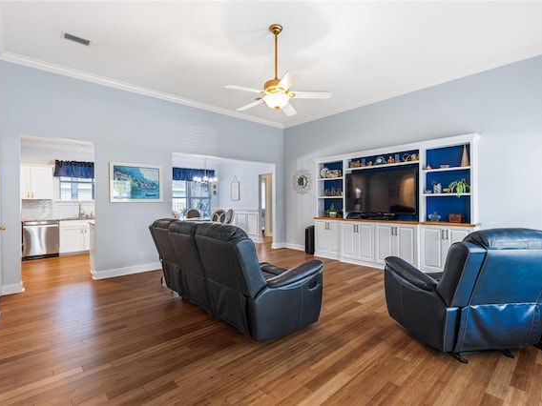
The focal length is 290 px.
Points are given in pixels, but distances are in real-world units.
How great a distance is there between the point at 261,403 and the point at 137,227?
171 inches

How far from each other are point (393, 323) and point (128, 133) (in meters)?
5.09

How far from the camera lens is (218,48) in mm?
3931

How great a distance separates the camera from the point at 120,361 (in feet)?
7.71

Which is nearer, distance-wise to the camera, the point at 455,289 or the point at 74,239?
the point at 455,289

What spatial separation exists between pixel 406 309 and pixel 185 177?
364 inches

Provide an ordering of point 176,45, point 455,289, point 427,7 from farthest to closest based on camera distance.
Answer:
point 176,45 > point 427,7 > point 455,289

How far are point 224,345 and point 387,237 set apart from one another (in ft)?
12.3

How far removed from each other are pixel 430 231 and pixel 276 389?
3.86 meters

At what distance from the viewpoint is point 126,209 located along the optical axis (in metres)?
5.24

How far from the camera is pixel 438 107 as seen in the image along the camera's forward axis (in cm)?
493

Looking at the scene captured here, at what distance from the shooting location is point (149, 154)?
5.49m

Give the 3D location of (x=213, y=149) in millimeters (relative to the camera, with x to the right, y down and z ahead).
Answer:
(-1248, -1174, 6328)

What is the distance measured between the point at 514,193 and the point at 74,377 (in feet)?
18.2

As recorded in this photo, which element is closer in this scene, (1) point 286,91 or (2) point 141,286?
(1) point 286,91

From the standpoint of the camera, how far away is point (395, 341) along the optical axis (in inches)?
101

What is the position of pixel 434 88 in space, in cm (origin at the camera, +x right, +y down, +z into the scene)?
(288, -202, 496)

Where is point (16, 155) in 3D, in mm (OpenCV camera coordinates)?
(-3617, -674, 4251)

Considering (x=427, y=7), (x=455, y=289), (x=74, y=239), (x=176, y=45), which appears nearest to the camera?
(x=455, y=289)

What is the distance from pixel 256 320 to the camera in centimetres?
244

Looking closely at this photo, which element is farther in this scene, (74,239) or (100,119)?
(74,239)

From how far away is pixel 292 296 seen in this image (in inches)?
102

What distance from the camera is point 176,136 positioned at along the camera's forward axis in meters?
5.81
